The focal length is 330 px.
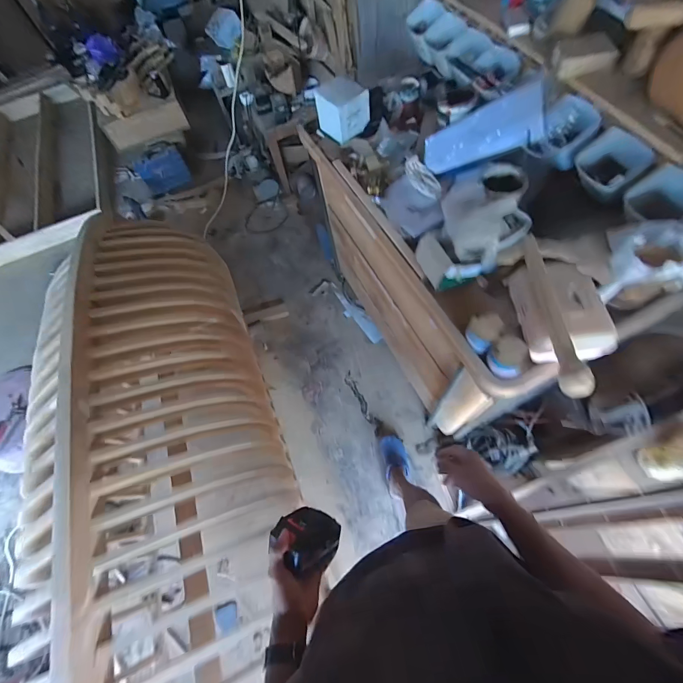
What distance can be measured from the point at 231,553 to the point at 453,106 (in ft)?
5.74

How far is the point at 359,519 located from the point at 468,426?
1.934 feet

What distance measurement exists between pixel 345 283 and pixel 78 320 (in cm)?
118.7

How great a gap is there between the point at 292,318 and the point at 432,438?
924 mm

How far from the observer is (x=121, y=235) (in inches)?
46.07

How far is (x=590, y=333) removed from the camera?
613 millimetres

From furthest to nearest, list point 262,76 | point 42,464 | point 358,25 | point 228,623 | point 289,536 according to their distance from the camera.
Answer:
point 262,76
point 358,25
point 228,623
point 42,464
point 289,536

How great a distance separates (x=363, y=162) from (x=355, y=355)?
0.88 metres

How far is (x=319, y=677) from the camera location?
0.903 feet

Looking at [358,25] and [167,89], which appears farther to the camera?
[167,89]

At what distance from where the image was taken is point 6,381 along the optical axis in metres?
1.24

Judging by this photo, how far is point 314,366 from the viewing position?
163.4 centimetres

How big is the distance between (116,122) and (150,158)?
221 mm

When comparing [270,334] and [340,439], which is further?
[270,334]

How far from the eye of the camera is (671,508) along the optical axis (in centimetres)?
60.2

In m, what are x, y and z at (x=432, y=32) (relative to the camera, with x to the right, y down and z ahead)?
(0.282, -0.957, 1.009)

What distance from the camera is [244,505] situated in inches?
56.26

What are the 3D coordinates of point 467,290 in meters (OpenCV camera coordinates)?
(0.316, -0.128, 0.817)

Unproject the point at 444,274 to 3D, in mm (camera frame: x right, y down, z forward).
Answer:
(237, -155, 752)

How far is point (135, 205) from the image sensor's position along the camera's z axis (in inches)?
80.28

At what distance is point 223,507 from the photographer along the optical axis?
4.535 ft

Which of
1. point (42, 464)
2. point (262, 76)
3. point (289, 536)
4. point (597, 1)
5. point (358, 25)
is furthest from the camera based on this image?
point (262, 76)

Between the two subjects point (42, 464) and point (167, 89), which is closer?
point (42, 464)
